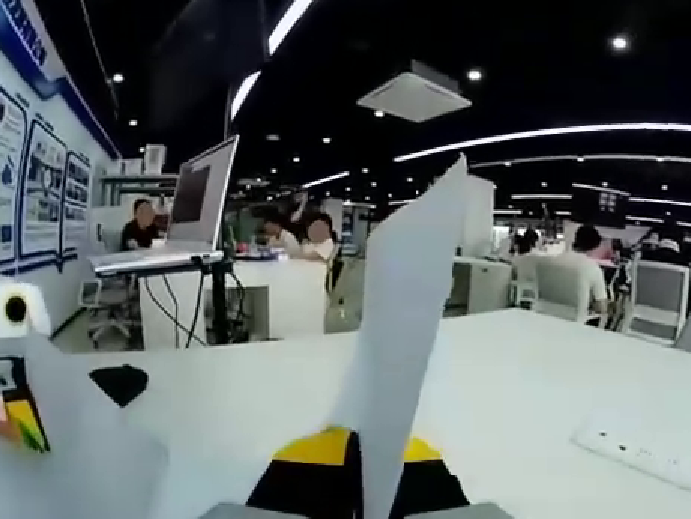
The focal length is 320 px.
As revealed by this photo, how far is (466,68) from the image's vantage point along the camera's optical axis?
2.724 metres

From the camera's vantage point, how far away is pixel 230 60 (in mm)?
526

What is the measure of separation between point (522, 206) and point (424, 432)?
6220mm

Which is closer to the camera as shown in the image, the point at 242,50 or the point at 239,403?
the point at 239,403

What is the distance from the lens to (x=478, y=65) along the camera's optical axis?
2.609 meters

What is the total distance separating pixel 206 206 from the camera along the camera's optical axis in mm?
627

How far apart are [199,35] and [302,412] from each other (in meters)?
0.825

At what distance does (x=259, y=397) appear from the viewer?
0.328m

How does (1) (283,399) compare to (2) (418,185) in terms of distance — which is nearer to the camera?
(1) (283,399)

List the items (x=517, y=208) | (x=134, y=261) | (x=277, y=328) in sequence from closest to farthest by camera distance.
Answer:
(x=134, y=261) < (x=277, y=328) < (x=517, y=208)

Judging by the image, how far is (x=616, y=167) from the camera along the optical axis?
3862 mm

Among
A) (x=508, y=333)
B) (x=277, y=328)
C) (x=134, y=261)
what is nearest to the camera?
(x=134, y=261)

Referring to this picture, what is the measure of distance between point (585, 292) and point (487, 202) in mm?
5017

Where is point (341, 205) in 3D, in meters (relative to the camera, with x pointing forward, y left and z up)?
(5.491, 0.068, 0.949)

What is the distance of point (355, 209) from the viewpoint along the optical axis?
5.447 m

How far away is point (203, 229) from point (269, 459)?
0.518 m

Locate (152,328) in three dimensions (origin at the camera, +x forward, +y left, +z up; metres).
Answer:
(1.512, 1.091, -0.364)

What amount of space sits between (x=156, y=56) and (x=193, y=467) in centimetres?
109.8

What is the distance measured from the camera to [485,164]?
5.509m

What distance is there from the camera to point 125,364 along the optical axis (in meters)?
0.297

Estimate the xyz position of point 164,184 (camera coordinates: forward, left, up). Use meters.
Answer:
(4.389, 2.895, 1.256)

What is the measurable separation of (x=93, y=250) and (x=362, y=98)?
124.44 inches

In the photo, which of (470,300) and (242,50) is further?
(470,300)
